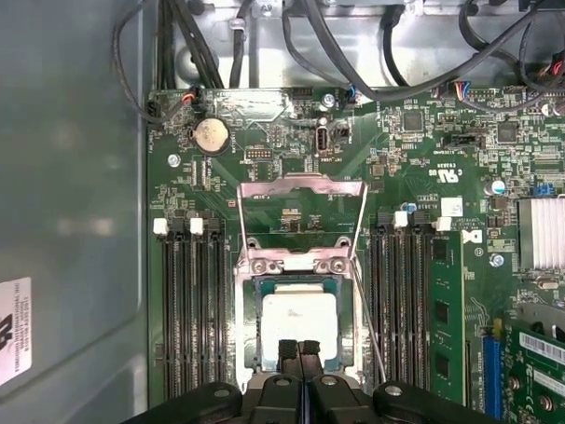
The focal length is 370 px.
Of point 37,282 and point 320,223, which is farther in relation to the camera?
point 320,223

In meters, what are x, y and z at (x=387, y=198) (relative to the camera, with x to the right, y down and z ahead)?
(0.063, -0.008, 0.225)

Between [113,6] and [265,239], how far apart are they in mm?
147

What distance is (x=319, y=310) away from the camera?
21.3 cm

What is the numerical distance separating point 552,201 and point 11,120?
26.4 cm

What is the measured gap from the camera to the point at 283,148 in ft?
0.738

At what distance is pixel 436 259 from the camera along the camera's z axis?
8.28 inches

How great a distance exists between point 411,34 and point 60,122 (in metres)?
0.215

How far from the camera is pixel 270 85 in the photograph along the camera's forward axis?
240 millimetres

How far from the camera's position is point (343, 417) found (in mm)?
89

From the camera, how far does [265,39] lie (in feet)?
0.792

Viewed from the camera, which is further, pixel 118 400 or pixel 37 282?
pixel 118 400

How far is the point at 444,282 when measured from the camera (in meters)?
0.204

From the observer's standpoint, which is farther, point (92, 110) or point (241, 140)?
point (241, 140)

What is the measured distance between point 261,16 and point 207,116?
78mm

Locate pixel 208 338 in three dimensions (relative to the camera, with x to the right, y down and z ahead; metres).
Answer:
(-0.044, 0.075, 0.219)

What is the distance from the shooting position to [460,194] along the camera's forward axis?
0.225 m

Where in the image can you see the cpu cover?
(301, 184)
